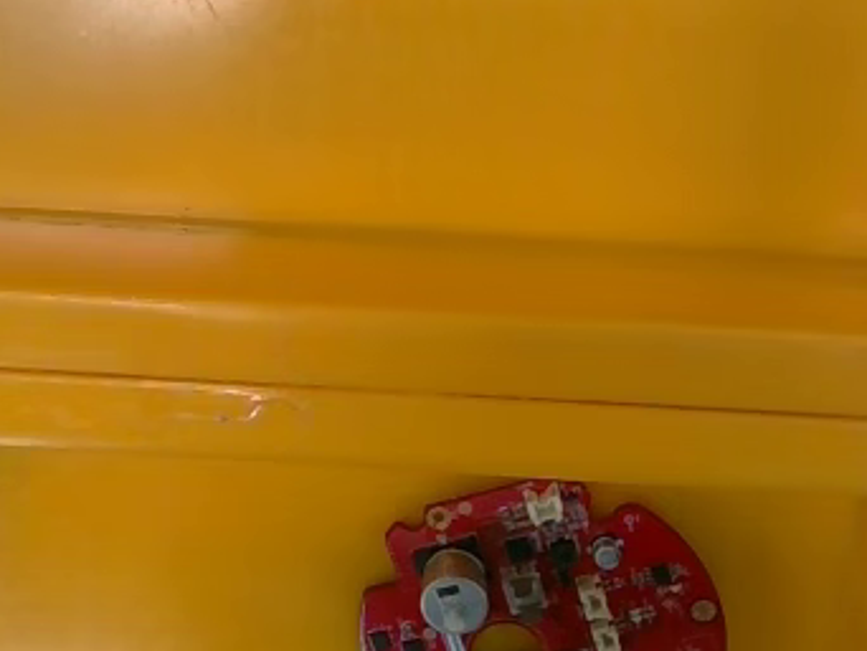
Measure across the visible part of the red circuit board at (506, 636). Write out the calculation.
True span ≈ 9.1 cm
Endpoints: (361, 642), (723, 629)
Span in the image = √((723 - 361)² + (642 - 629)²) = 362 px
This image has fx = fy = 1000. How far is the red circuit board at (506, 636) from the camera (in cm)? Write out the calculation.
Distance from the camera = focal length · true span / span in the image = 1000 · 9.1 / 362 = 25.1 cm
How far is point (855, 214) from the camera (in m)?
0.234
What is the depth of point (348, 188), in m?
0.234
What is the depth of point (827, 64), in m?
0.226
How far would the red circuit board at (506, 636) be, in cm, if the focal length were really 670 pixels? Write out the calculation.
Distance from the camera = focal length · true span / span in the image = 670 · 9.1 / 362 = 16.8 cm
